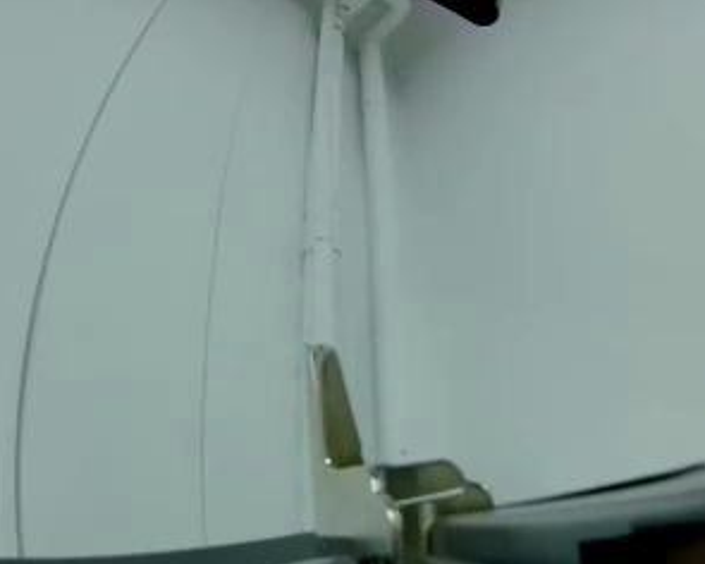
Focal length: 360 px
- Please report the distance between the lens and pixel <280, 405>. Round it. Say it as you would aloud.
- Seventy centimetres
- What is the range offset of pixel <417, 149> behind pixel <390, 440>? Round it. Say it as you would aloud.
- Forty-six centimetres
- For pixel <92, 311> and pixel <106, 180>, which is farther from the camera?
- Pixel <106, 180>
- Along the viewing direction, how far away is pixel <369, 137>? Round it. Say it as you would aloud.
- One hundred eighteen centimetres
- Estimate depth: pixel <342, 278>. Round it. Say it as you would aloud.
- Ninety-one centimetres
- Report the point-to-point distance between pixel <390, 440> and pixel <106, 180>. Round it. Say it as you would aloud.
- Eighty centimetres
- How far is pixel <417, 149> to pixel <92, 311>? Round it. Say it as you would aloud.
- One hundred five centimetres
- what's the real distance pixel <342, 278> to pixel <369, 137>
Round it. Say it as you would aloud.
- Fifty-four centimetres
